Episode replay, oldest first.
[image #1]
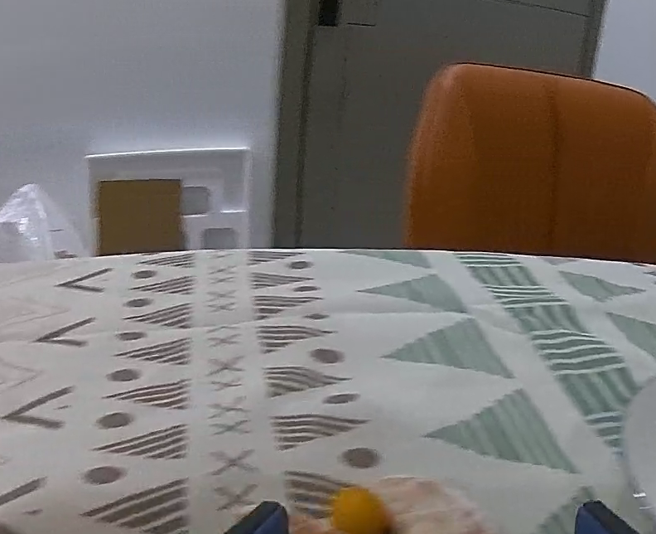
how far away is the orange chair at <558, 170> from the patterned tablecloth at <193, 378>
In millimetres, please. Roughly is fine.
632 millimetres
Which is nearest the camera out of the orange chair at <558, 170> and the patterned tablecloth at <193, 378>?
The patterned tablecloth
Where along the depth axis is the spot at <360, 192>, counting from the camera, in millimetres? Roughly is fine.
1751 millimetres
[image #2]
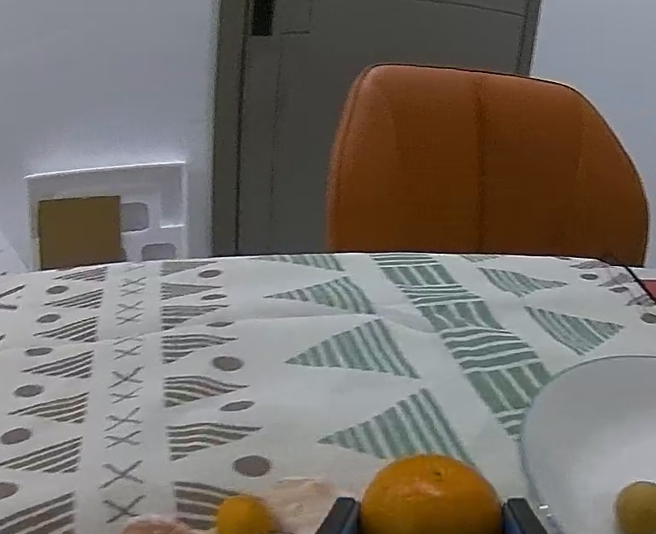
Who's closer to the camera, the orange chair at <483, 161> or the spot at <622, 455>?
The spot at <622, 455>
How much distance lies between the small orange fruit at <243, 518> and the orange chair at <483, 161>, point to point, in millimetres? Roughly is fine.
684 millimetres
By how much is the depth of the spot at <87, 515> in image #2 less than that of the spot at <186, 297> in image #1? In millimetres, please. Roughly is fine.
204 millimetres
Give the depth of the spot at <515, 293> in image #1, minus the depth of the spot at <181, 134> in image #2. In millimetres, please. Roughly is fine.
-1159 millimetres
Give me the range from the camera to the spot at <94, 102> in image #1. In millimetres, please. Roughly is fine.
1587 millimetres
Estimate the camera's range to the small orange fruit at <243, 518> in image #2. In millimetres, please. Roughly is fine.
232 millimetres
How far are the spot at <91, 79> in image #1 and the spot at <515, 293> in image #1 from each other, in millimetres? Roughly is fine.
1464 millimetres
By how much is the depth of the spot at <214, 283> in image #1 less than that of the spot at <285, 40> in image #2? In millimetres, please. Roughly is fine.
1118 millimetres
